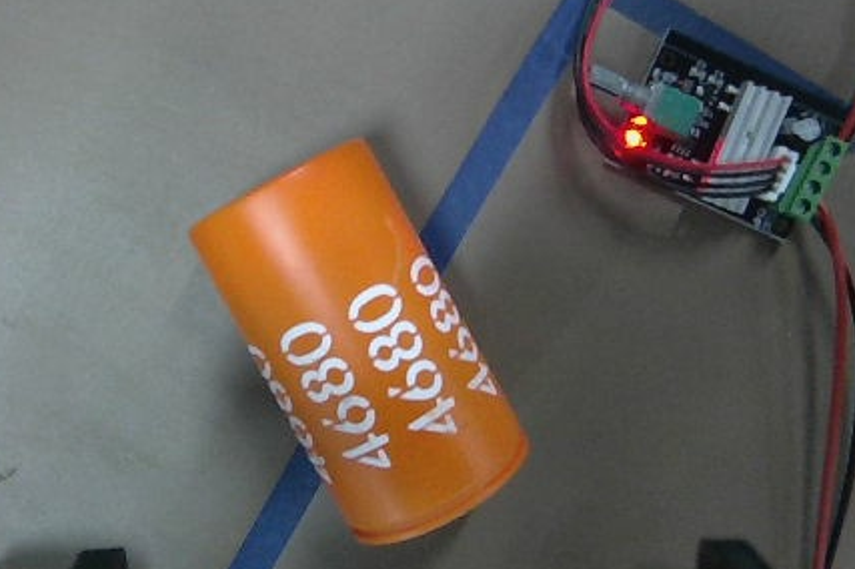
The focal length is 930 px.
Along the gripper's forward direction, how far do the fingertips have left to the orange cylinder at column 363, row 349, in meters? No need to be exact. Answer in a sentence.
The fingertips would come level with the orange cylinder at column 363, row 349 after a forward move of 0.04 meters.

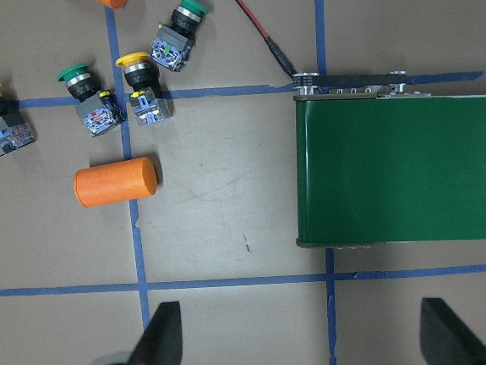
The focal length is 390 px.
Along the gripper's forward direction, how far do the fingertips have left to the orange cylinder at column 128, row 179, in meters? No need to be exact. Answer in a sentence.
The fingertips would come level with the orange cylinder at column 128, row 179 after a forward move of 0.28 meters.

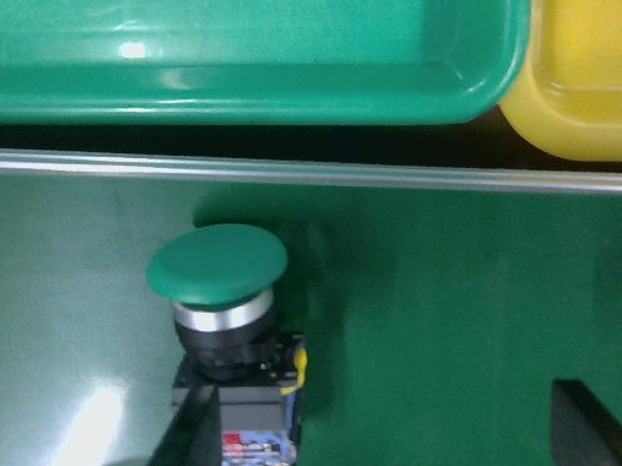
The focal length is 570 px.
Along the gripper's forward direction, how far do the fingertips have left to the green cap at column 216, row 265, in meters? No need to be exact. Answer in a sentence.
The fingertips would come level with the green cap at column 216, row 265 after a forward move of 0.01 meters.

